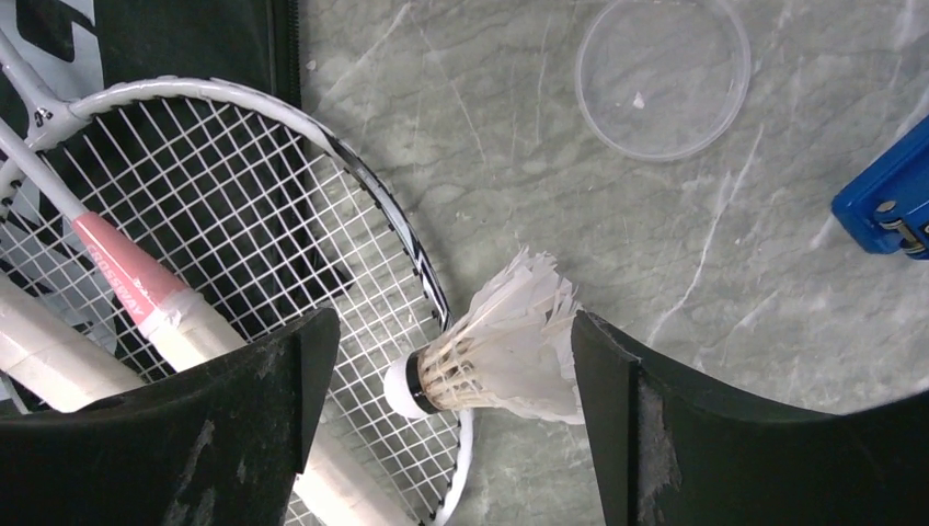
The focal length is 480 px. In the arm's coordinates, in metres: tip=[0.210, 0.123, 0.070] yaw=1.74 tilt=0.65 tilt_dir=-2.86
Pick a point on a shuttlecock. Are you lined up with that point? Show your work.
Shuttlecock: pixel (497, 364)
Going straight down, the gripper lands at: (473, 270)
Error right in the image ≈ 0.013 m
Error up in the image ≈ -0.019 m
Image right, in the arm's axes = (cos(yaw), sin(yaw)) = (cos(1.74), sin(1.74)) = (-0.168, 0.986)
Image up, in the arm's axes = (-sin(yaw), cos(yaw)) = (-0.986, -0.168)
Move = error right · image right + error up · image up = 0.013 · (-0.168, 0.986) + (-0.019) · (-0.986, -0.168) = (0.017, 0.016) m
Goal = tip + move = (0.210, 0.123) + (0.017, 0.016) = (0.227, 0.139) m
Distance to move = √(0.017² + 0.016²) = 0.023 m
Lined up (within 0.02 m)? 0.023 ≥ 0.02, so no
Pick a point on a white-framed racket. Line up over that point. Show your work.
White-framed racket: pixel (220, 178)
Going straight down, the gripper lands at: (473, 270)
Error right in the image ≈ -0.103 m
Error up in the image ≈ 0.042 m
Image right, in the arm's axes = (cos(yaw), sin(yaw)) = (cos(1.74), sin(1.74)) = (-0.168, 0.986)
Image up, in the arm's axes = (-sin(yaw), cos(yaw)) = (-0.986, -0.168)
Move = error right · image right + error up · image up = -0.103 · (-0.168, 0.986) + 0.042 · (-0.986, -0.168) = (-0.024, -0.109) m
Goal = tip + move = (0.210, 0.123) + (-0.024, -0.109) = (0.186, 0.014) m
Distance to move = √((-0.024)² + (-0.109)²) = 0.112 m
Lined up already (within 0.02 m)? 0.112 ≥ 0.02, so no
